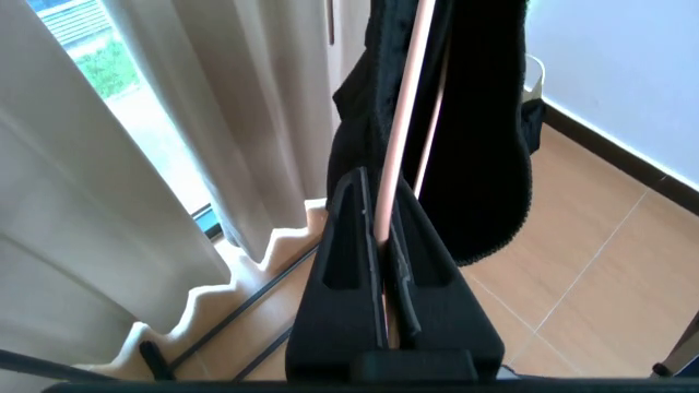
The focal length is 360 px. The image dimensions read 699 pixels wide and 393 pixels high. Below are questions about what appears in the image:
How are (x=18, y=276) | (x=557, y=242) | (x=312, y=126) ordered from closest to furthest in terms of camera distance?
1. (x=18, y=276)
2. (x=312, y=126)
3. (x=557, y=242)

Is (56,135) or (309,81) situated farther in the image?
(309,81)

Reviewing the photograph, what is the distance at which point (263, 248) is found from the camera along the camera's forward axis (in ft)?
4.029

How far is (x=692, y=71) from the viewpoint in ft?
3.750

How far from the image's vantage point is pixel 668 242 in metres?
1.300

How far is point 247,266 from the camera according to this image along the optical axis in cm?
124.5

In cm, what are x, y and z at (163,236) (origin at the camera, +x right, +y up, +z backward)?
(-44.3, -9.3, -86.8)

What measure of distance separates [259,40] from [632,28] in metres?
1.269

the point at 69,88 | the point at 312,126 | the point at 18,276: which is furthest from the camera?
the point at 312,126

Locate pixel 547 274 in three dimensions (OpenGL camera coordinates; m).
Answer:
(0.715, -0.269, -1.248)

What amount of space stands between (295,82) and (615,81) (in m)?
1.249

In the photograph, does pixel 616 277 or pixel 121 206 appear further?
pixel 616 277

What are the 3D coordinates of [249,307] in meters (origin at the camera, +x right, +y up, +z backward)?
(-0.313, -0.358, -1.167)

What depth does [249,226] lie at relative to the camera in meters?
1.066

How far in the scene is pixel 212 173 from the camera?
0.799 meters

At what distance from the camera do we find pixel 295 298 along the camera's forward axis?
118.3 centimetres

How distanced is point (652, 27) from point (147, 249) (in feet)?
5.429

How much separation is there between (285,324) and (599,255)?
1.139 metres

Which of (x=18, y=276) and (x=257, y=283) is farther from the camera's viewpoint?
(x=257, y=283)

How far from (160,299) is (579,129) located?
5.648 feet

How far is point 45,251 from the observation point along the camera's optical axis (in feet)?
2.208

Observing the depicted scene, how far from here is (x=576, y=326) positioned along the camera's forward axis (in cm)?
114.9

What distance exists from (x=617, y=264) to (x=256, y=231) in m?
1.270
